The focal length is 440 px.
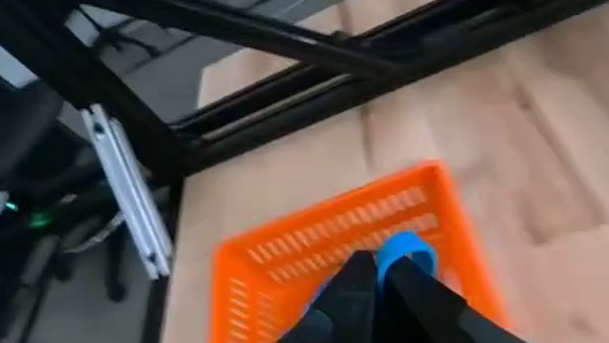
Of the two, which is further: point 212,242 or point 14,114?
point 14,114

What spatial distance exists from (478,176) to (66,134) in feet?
8.089

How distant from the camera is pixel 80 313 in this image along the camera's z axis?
1732 millimetres

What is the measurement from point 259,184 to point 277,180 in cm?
1.8

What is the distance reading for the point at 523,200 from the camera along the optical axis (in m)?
0.264

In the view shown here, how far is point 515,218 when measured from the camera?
0.852ft

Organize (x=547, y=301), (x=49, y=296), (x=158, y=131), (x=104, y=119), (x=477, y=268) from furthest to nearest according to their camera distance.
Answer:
(x=49, y=296), (x=158, y=131), (x=104, y=119), (x=547, y=301), (x=477, y=268)

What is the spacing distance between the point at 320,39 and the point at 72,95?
0.670 feet

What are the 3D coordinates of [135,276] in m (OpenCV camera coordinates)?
(-0.642, 0.403, 1.709)

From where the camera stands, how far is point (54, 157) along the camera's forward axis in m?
2.178

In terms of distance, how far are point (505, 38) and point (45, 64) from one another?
1.173 ft

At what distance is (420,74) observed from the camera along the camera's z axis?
37.2 centimetres

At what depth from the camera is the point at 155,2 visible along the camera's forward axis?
322 millimetres

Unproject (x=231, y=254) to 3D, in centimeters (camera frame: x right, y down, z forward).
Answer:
(-4.6, 5.3, 28.1)

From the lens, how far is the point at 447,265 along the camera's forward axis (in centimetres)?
25.7

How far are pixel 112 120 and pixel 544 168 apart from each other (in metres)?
0.340

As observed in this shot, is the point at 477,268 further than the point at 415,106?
No

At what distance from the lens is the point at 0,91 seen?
176.6cm

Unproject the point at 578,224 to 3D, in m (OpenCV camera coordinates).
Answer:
(0.158, 0.031, 0.238)

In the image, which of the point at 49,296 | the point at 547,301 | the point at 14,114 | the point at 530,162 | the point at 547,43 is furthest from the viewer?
the point at 49,296

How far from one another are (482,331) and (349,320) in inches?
0.80

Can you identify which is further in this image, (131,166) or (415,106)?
(131,166)

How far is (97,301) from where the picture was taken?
1.725m
